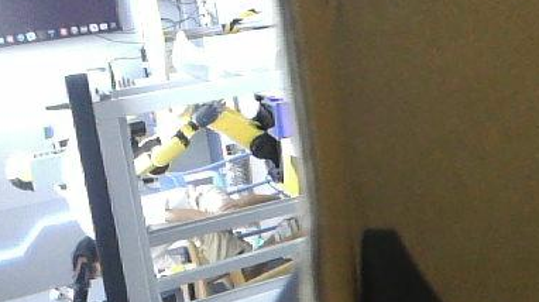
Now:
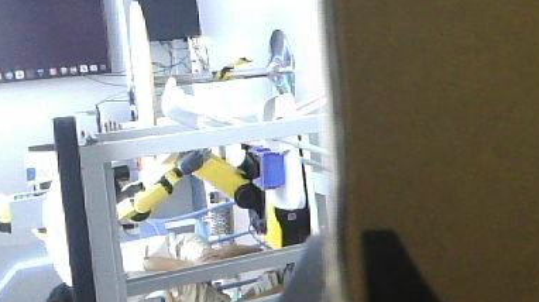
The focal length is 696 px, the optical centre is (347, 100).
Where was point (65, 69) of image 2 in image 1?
[76, 29]
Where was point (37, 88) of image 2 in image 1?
[49, 48]
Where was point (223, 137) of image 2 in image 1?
[236, 88]
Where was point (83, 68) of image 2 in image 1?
[94, 27]
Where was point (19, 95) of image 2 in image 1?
[31, 56]
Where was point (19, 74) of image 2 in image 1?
[30, 35]
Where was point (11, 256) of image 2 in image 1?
[35, 212]
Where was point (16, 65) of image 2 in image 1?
[26, 27]
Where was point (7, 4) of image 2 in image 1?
out of view
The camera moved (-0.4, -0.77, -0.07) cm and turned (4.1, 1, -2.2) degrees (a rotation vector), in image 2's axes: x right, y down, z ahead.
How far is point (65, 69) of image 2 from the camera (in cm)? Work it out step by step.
Match in image 1: (76, 29)
Lens distortion: small
With the camera's turn undone = (76, 29) rotated by (-4.1, -1, 2.2) degrees = (65, 68)
Disparity in y = 68 - 69 = -1 px, too small to triangulate
Depth ≈ 505.6 cm
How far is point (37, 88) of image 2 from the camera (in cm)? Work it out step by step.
Match in image 1: (49, 48)
Lens distortion: small
With the camera's turn undone = (49, 48) rotated by (-4.1, -1, 2.2) degrees = (37, 86)
Disparity in y = 86 - 88 = -2 px, too small to triangulate
Depth ≈ 495.2 cm
